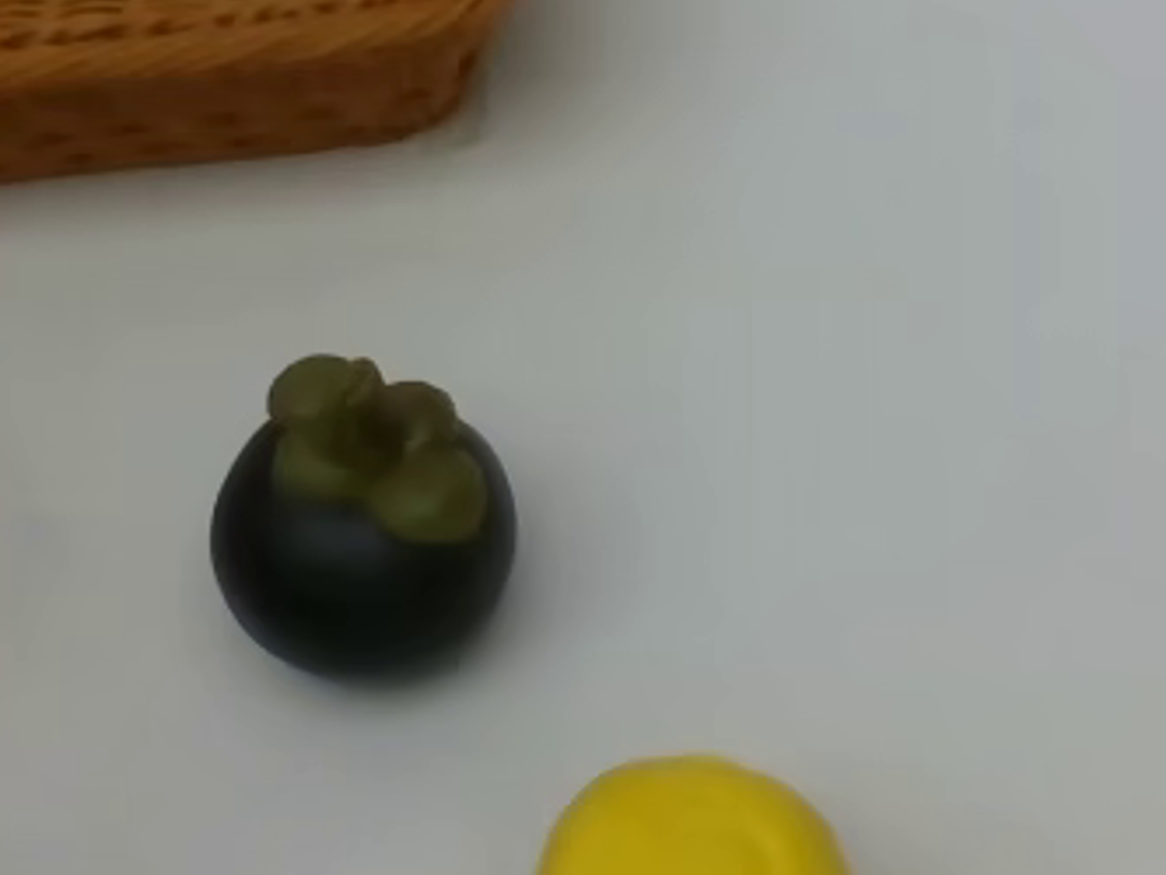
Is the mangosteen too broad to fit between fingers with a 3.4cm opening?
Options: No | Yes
Yes
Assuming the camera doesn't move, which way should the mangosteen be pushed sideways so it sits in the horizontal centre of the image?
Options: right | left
right
